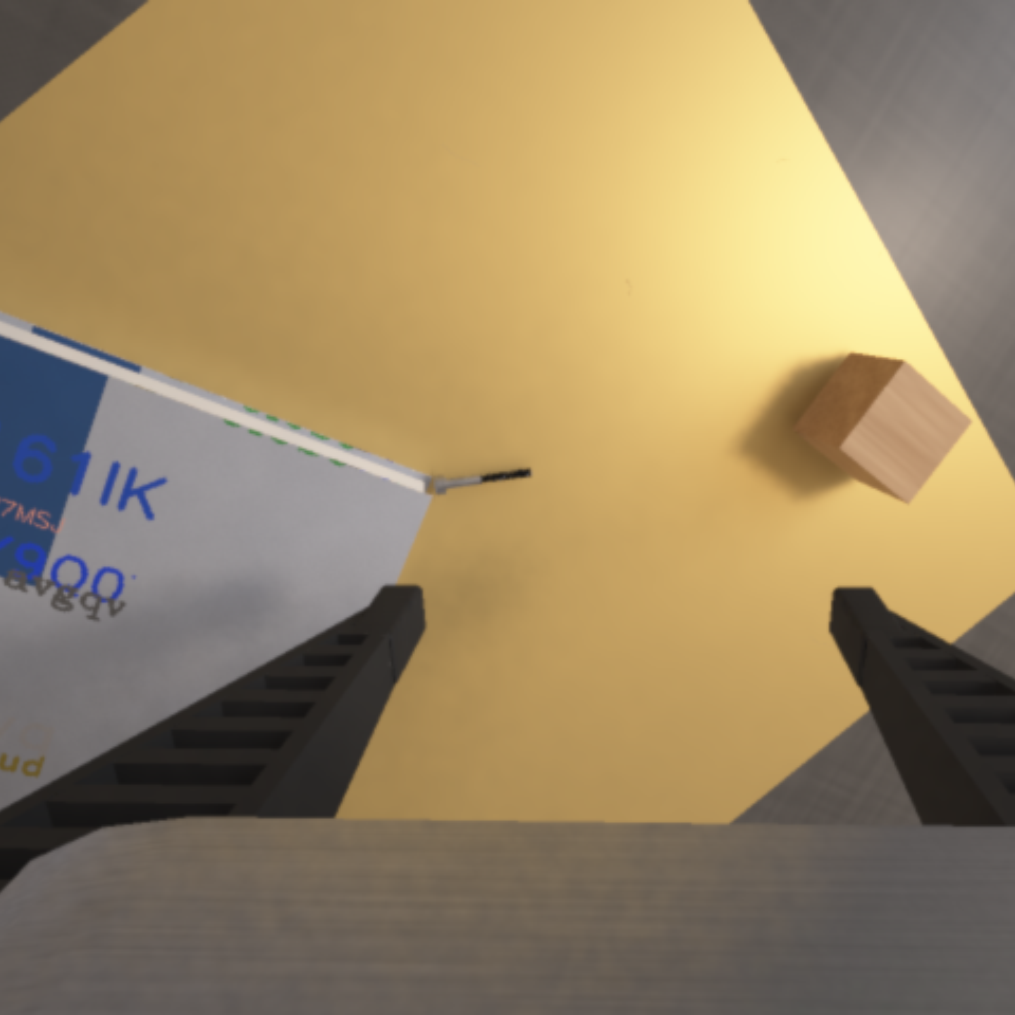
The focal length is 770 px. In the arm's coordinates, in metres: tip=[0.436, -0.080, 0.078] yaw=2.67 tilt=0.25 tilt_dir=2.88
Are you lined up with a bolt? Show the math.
Bolt: at (476, 478)
Spot straight below the gripper: (570, 516)
Offset right in the image ≈ -0.027 m
Offset up in the image ≈ 0.015 m
Image right, in the arm's axes = (cos(yaw), sin(yaw)) = (cos(2.67), sin(2.67)) = (-0.891, 0.454)
Image up, in the arm's axes = (-sin(yaw), cos(yaw)) = (-0.454, -0.891)
Move = offset right * image right + offset up * image up = -0.027 * (-0.891, 0.454) + 0.015 * (-0.454, -0.891) = (0.017, -0.026) m
Goal = tip + move = (0.436, -0.080) + (0.017, -0.026) = (0.453, -0.106) m
Distance to move = sqrt(0.017^2 + (-0.026)^2) = 0.031 m
Lined up (within 0.02 m)? 0.031 >= 0.02, so no
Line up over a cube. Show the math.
Cube: at (882, 423)
Spot straight below the gripper: (570, 516)
Offset right in the image ≈ 0.084 m
Offset up in the image ≈ 0.029 m
Image right, in the arm's axes = (cos(yaw), sin(yaw)) = (cos(2.67), sin(2.67)) = (-0.891, 0.454)
Image up, in the arm's axes = (-sin(yaw), cos(yaw)) = (-0.454, -0.891)
Move = offset right * image right + offset up * image up = 0.084 * (-0.891, 0.454) + 0.029 * (-0.454, -0.891) = (-0.088, 0.012) m
Goal = tip + move = (0.436, -0.080) + (-0.088, 0.012) = (0.348, -0.068) m
Distance to move = sqrt((-0.088)^2 + 0.012^2) = 0.089 m
Lined up before moving (within 0.02 m)? 0.089 >= 0.02, so no
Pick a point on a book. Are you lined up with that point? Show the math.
Book: at (117, 550)
Spot straight below the gripper: (570, 516)
Offset right in the image ≈ -0.114 m
Offset up in the image ≈ 0.006 m (measured parallel to the ground, though from here the point appears below the landing spot)
Image right, in the arm's axes = (cos(yaw), sin(yaw)) = (cos(2.67), sin(2.67)) = (-0.891, 0.454)
Image up, in the arm's axes = (-sin(yaw), cos(yaw)) = (-0.454, -0.891)
Move = offset right * image right + offset up * image up = -0.114 * (-0.891, 0.454) + 0.006 * (-0.454, -0.891) = (0.099, -0.057) m
Goal = tip + move = (0.436, -0.080) + (0.099, -0.057) = (0.535, -0.137) m
Distance to move = sqrt(0.099^2 + (-0.057)^2) = 0.114 m
Lined up (within 0.02 m)? 0.114 >= 0.02, so no
